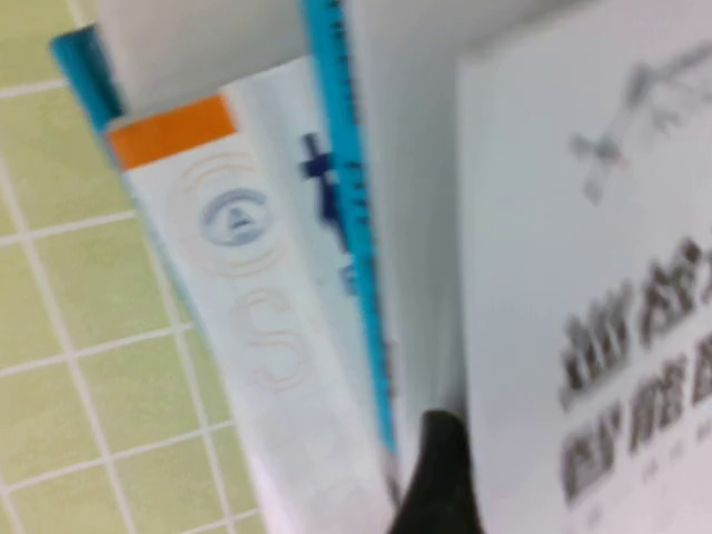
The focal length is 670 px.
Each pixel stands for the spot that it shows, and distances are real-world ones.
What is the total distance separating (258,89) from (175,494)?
12.80 inches

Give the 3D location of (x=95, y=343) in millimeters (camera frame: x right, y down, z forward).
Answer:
(-134, 36, 359)

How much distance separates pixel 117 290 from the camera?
353 mm

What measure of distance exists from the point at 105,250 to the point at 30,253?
0.03m

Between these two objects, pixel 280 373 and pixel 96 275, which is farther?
pixel 96 275

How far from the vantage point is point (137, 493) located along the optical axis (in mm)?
398

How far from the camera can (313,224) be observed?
15.2 centimetres

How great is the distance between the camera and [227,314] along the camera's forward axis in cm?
15.3

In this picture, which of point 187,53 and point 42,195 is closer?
point 187,53

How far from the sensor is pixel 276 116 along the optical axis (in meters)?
0.14

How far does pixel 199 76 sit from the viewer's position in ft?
0.48

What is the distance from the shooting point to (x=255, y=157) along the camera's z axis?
0.14m

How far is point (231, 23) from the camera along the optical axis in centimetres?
14.7

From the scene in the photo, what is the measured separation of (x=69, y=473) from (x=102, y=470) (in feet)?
0.06

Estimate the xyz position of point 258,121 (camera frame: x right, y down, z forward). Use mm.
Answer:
(-19, -33, 143)

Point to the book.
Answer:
(601, 279)

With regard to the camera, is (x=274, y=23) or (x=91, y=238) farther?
(x=91, y=238)

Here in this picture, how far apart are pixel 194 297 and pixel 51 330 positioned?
0.23 metres
